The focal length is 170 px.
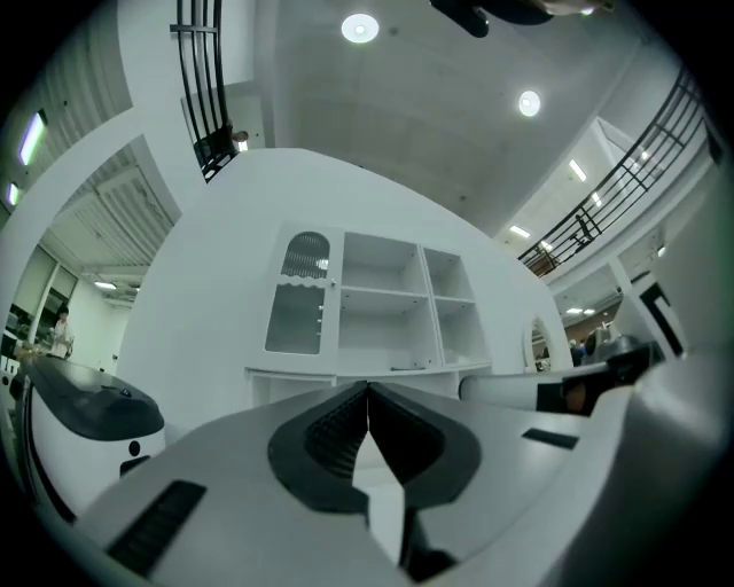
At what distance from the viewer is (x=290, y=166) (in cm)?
152.7

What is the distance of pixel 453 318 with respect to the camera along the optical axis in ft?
3.033

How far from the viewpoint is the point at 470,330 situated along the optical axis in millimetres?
804

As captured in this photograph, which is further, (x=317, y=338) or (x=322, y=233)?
(x=322, y=233)

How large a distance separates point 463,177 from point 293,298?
17.225ft

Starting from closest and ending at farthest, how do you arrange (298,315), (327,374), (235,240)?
(327,374) → (298,315) → (235,240)

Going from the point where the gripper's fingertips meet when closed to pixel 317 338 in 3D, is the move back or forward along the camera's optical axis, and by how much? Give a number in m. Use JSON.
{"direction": "forward", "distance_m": 0.448}

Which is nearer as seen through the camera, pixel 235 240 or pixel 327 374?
pixel 327 374

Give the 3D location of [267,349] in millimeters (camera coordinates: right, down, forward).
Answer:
(-319, 176, 506)

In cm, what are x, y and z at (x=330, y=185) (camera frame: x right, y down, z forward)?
(-32.8, -103.4, 144.7)

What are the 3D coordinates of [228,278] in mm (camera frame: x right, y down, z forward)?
(-788, -99, 842)

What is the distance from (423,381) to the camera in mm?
809

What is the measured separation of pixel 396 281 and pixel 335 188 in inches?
42.79

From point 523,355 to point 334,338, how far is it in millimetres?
1458

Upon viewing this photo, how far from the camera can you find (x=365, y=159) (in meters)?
3.811

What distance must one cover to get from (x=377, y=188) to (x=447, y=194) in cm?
386.1

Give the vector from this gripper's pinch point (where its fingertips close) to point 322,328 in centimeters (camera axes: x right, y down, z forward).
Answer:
(-15.4, 6.0, 46.3)

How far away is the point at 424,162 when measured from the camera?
143.61 inches

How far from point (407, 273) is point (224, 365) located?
106.7 centimetres

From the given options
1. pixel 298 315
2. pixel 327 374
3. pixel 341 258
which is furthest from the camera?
pixel 341 258

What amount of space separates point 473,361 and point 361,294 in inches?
25.79

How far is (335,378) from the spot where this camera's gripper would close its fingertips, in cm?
47.1

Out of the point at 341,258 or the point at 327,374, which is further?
the point at 341,258

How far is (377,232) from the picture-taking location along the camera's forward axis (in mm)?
1241

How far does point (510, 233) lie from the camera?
445.2cm

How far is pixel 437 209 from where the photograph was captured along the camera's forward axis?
5.447 ft

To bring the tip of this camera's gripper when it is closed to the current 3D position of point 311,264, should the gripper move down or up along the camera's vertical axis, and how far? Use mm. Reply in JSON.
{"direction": "up", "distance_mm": 179}
